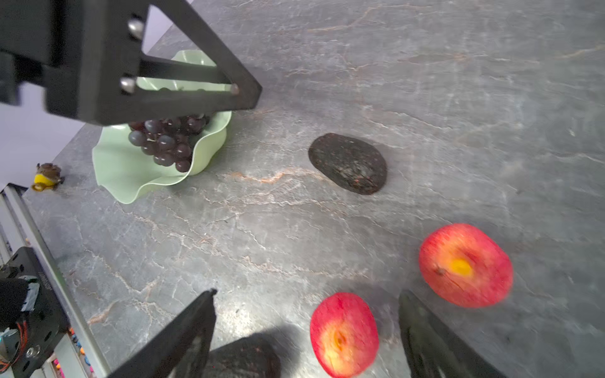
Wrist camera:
### how far is the pale green wavy fruit bowl at <127, 171> in front of gripper along the direction its pointing
21.5 cm forward.

### What's the lateral misalignment of the red apple at <465, 264> relative to the jaws?
It's 11.1 cm to the right.

### How far forward must the end effector still travel before its fingertips come level with the red apple at <465, 264>?
The red apple at <465, 264> is 4.3 cm ahead.

### Which way, and how far, should the hand shift sideways to be centered on the pale green wavy fruit bowl at <127, 171>?
Approximately 24.9 cm to the left.

